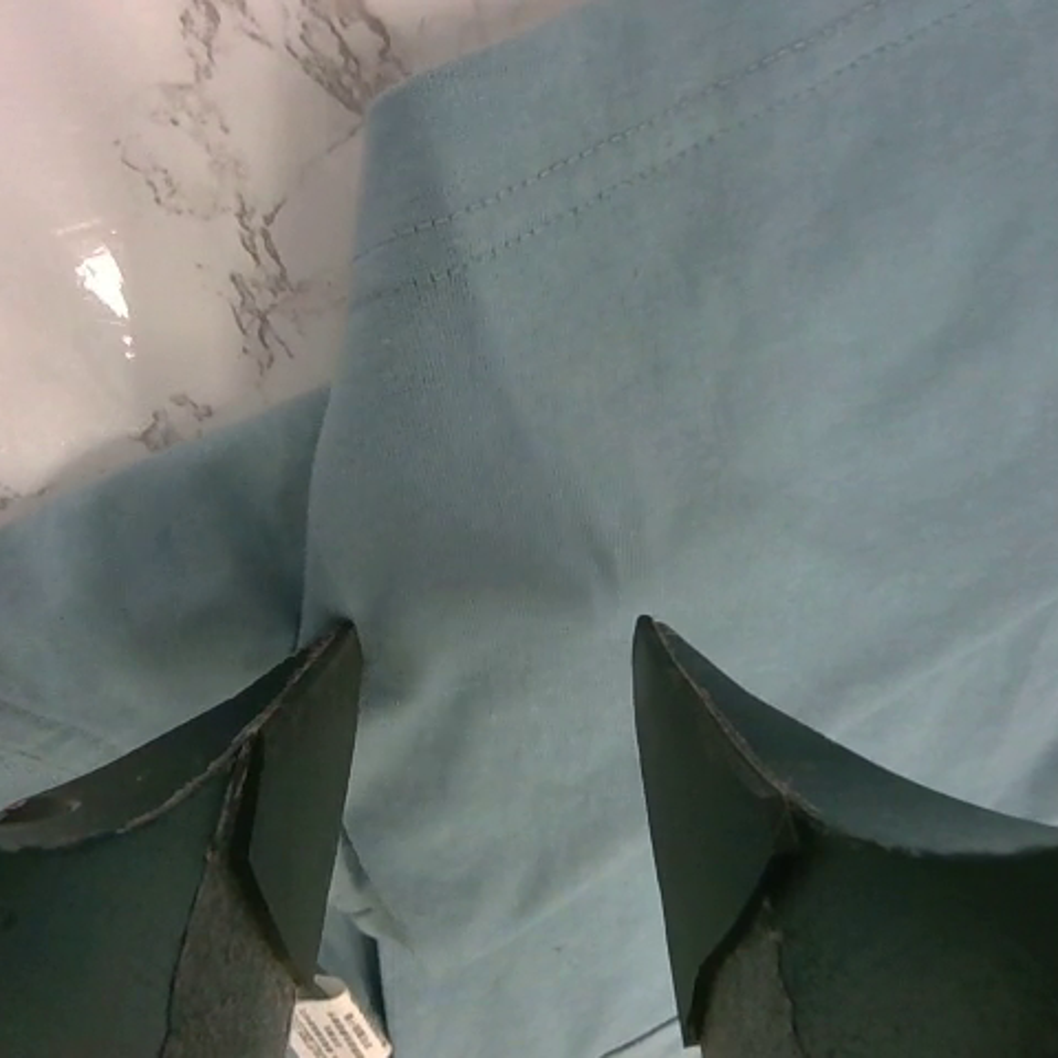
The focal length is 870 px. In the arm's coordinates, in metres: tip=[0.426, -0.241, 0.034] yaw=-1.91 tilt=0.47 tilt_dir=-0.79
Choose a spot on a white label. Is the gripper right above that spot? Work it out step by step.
White label: pixel (329, 1026)
Spot straight below the gripper: (484, 621)
Offset right in the picture ≈ -0.037 m
Offset up in the picture ≈ -0.098 m
Picture right, in the arm's axes = (cos(yaw), sin(yaw)) = (cos(-1.91), sin(-1.91)) = (-0.333, -0.943)
Picture up, in the arm's axes = (-sin(yaw), cos(yaw)) = (0.943, -0.333)
Move = offset right · picture right + offset up · picture up = -0.037 · (-0.333, -0.943) + (-0.098) · (0.943, -0.333) = (-0.080, 0.068) m
Target = tip + move = (0.426, -0.241) + (-0.080, 0.068) = (0.346, -0.173) m
Distance to move = √((-0.080)² + 0.068²) = 0.105 m
Lined up (within 0.02 m)? 0.105 ≥ 0.02, so no
